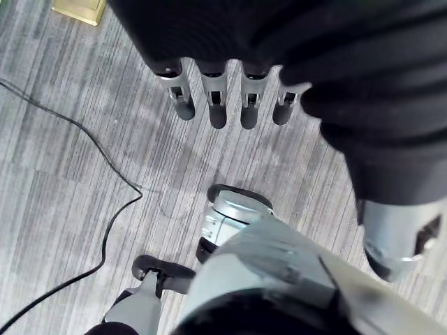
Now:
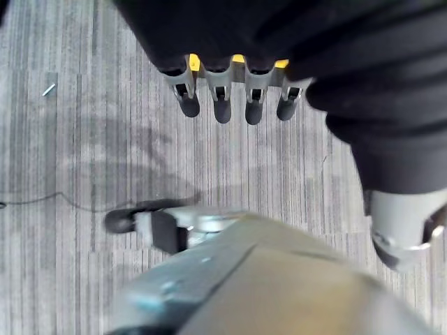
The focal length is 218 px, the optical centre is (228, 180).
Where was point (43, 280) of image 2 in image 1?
[160, 217]
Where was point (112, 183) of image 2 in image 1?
[239, 152]
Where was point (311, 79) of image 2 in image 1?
on the gripper
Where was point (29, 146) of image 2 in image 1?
hidden
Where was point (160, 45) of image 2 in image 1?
on the gripper
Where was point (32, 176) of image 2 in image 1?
[176, 124]
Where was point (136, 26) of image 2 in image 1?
on the gripper
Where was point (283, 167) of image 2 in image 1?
hidden
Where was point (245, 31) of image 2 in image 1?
on the gripper
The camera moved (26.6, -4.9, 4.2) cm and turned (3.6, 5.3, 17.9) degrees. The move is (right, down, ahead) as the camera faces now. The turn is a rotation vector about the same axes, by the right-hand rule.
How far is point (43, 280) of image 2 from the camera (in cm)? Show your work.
Match in image 1: (160, 217)
Lens distortion: small
Without the rotation = (160, 217) rotated by (-3.6, -5.3, -17.9) degrees = (154, 256)
Shift in x = 154 - 43 = 111 px
Pixels from centre = 154 - 228 = -74 px
Depth = (focal length · move right - pixels from centre · move ahead) / shift = (218 · 26.6 - (-74) · 4.2) / 111 = (5798.8 - (-310.8)) / 111 = 6109.6 / 111 = 55.0 cm
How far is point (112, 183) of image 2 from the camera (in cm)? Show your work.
Match in image 1: (239, 152)
Lens distortion: small
Without the rotation = (239, 152) rotated by (-3.6, -5.3, -17.9) degrees = (212, 167)
Shift in x = 212 - 112 = 100 px
Pixels from centre = 212 - 228 = -16 px
Depth = (focal length · move right - pixels from centre · move ahead) / shift = (218 · 26.6 - (-16) · 4.2) / 100 = (5798.8 - (-67.2)) / 100 = 5866 / 100 = 58.7 cm
